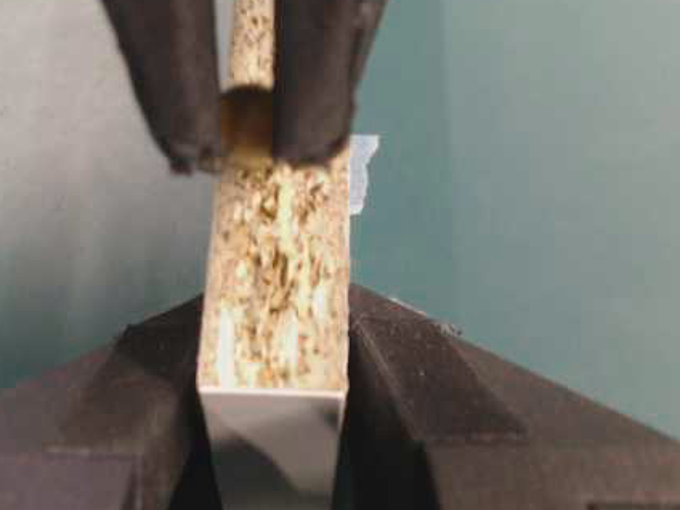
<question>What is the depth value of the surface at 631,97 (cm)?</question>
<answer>19.4</answer>
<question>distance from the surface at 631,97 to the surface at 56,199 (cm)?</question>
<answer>10.6</answer>
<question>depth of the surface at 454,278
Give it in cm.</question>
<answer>16.9</answer>
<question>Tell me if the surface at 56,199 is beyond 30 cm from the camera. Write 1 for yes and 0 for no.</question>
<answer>0</answer>
